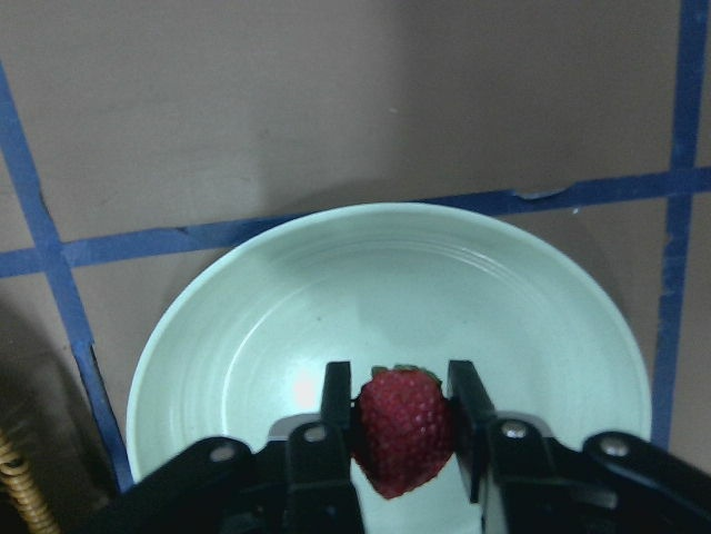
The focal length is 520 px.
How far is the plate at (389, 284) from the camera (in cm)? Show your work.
Actual size: about 16.7 cm
Edges: (144, 350), (622, 315)
Size in the image = sqrt((622 - 144)^2 + (350 - 315)^2) = 479 px
Depth = focal length * actual size / size in the image = 520 * 16.7 / 479 = 18.1 cm
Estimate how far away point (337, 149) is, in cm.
18.7
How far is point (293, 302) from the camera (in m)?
0.20
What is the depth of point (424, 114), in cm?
18.4
